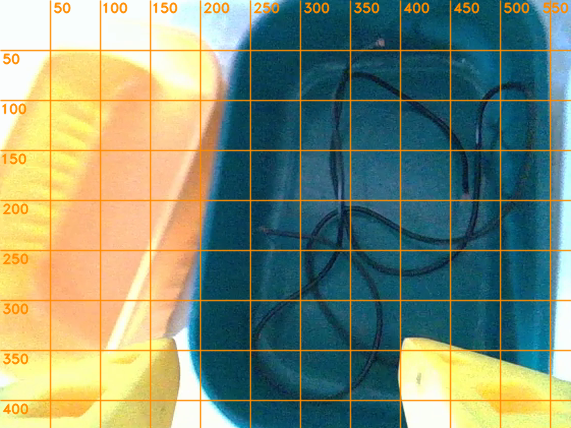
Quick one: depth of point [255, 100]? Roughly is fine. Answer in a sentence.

It's about 250 millimetres away.

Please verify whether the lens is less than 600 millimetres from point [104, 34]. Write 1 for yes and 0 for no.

1

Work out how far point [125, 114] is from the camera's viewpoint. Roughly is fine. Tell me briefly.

339 millimetres from the camera.

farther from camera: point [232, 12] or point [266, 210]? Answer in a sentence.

That's point [232, 12].

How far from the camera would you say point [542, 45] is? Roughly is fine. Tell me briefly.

183 millimetres, roughly.

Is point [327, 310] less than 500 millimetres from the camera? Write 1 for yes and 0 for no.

1

